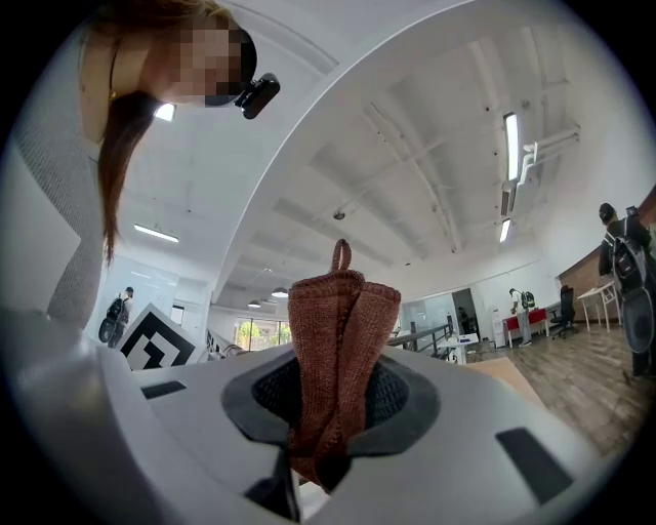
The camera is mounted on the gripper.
So how far is pixel column 272, row 277 from pixel column 459, row 355, in m? roughly 6.84 m
How far off is pixel column 436, row 166 from whoever took this picture, in m? roughly 2.07 m
How much distance separates the camera from pixel column 459, row 355, in m? roughly 1.63 m
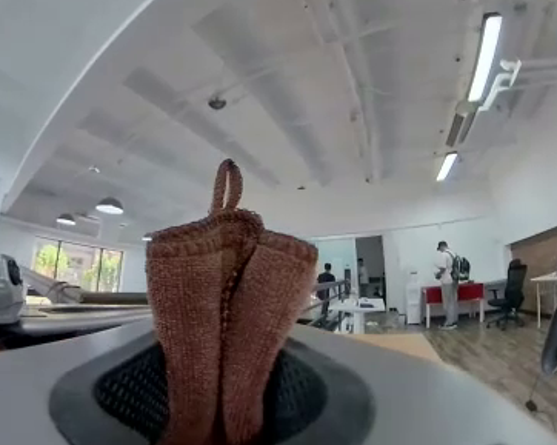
So how far is pixel column 296, row 110 from pixel column 20, row 43, in m? roughly 4.22 m
How far off is pixel column 20, row 43 from whoever took this picture, in m? roughly 1.31 m
How much distance separates the camera from pixel column 62, row 170, in m? roughly 4.32 m
